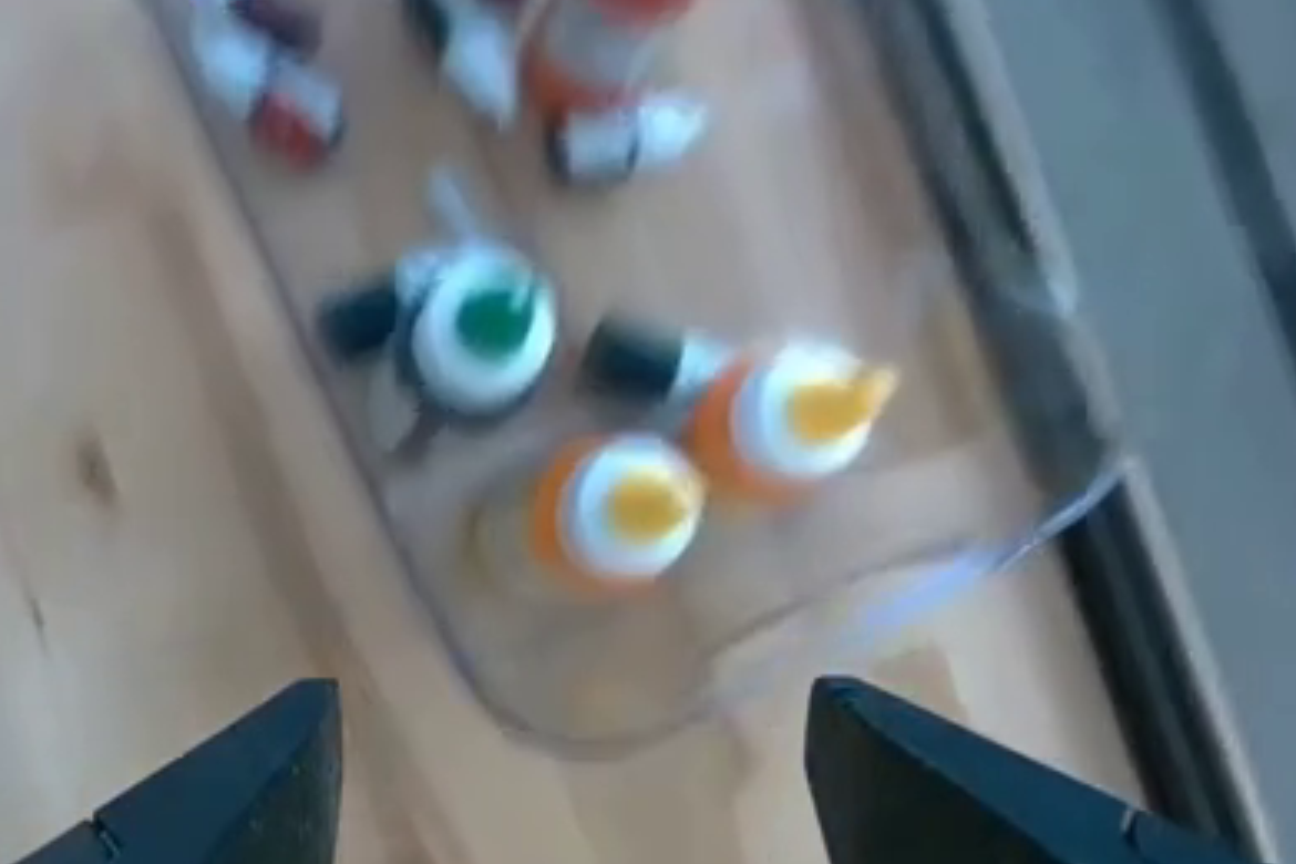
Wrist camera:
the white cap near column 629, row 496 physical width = 2.7 cm.
